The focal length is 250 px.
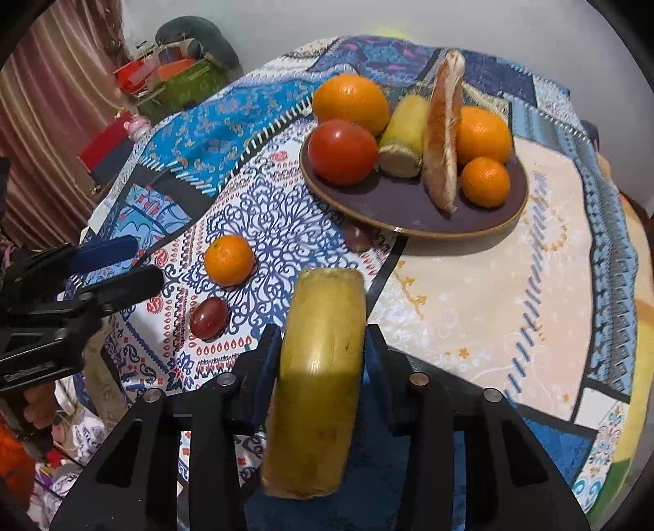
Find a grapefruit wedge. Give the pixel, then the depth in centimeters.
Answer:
(444, 130), 12.3 centimeters

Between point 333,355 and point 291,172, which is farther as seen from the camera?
point 291,172

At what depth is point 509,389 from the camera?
0.101 metres

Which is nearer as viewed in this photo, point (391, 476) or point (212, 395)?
point (212, 395)

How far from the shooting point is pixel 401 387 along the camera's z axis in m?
0.074

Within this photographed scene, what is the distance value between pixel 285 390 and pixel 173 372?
92 millimetres

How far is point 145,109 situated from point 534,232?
1.759m

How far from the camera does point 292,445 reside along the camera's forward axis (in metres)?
0.081

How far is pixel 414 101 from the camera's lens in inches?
7.37

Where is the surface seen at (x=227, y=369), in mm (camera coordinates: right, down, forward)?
(-53, 56, 130)

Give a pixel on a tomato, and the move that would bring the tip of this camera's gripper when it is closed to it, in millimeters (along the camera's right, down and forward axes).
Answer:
(342, 152), offset (13, -112, 20)

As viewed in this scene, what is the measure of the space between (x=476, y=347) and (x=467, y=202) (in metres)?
0.101

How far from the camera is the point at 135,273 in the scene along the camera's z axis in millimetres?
104

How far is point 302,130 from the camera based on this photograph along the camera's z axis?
22.9 cm

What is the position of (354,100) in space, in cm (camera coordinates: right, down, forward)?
(2.6, -12.9, 16.0)

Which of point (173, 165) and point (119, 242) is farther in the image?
point (173, 165)

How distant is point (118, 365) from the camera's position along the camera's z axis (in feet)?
0.412

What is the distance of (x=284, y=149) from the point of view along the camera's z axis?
217 mm

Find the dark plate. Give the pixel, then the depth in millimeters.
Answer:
(413, 212), 157 millimeters

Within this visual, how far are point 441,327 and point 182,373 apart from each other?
157 mm

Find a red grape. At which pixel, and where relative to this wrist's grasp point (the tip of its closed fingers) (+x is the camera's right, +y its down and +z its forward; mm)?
(209, 318), offset (-67, -8, 8)

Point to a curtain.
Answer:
(48, 122)

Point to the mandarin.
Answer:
(229, 259)
